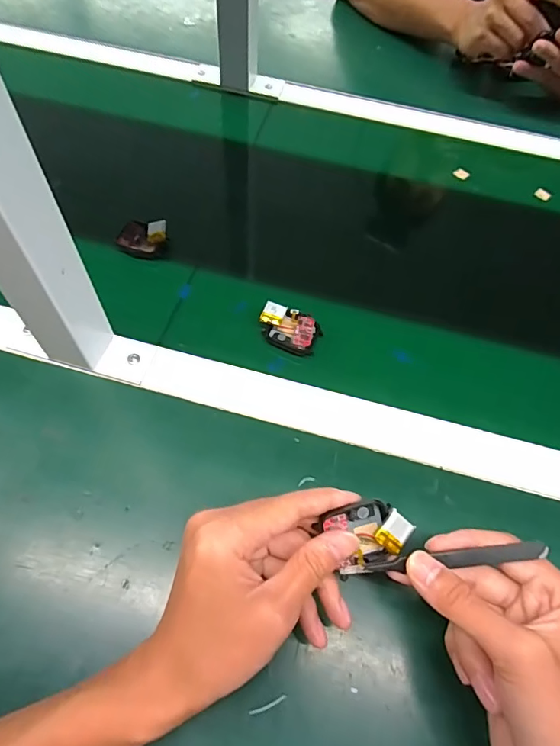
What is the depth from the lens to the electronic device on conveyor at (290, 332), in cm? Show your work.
Edge pixels: (260, 314), (316, 341)
True size parallel to the image plane ≈ 5.5 cm
Apparent size = sqrt((316 - 260)^2 + (341 - 314)^2) = 62 px
Focal length ≈ 450 px
Distance from the camera = focal length * true size / apparent size = 450 * 5.5 / 62 = 39.9 cm
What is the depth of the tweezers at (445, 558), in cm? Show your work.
Edge pixels: (364, 570), (548, 548)
True size parallel to the image plane ≈ 10.7 cm
Apparent size = sqrt((548 - 364)^2 + (570 - 548)^2) = 185 px
Distance from the camera = focal length * true size / apparent size = 450 * 10.7 / 185 = 26.0 cm
